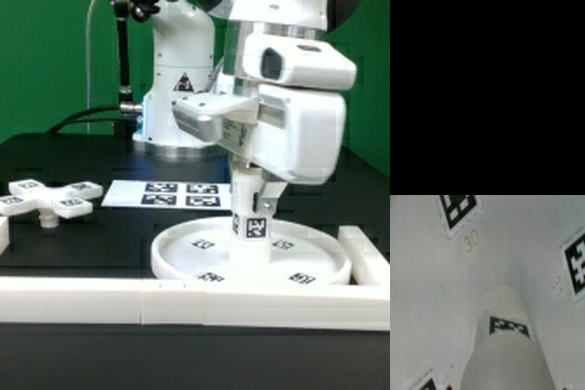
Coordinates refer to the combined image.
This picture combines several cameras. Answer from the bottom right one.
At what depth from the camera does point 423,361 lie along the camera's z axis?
149mm

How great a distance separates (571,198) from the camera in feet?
0.43

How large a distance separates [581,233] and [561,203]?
18mm

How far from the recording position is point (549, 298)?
14.0cm

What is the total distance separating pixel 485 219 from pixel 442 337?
0.187 feet

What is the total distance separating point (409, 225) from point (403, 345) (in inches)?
1.93

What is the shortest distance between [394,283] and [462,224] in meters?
0.05

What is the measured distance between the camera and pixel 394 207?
13.4cm

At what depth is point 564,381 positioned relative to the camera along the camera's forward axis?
0.487ft

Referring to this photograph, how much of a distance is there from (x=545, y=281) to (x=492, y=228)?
0.04 m

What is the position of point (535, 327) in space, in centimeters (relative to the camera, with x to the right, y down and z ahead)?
(3.5, 1.4, 14.4)

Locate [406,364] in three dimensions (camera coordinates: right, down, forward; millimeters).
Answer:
(-60, 30, 149)

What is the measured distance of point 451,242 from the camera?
0.14 m

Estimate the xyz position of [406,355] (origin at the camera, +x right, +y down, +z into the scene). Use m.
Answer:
(-0.059, 0.026, 0.148)

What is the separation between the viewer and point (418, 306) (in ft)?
0.47

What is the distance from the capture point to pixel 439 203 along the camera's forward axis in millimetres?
134

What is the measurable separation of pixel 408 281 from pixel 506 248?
6.9cm

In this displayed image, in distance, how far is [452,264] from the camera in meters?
0.14
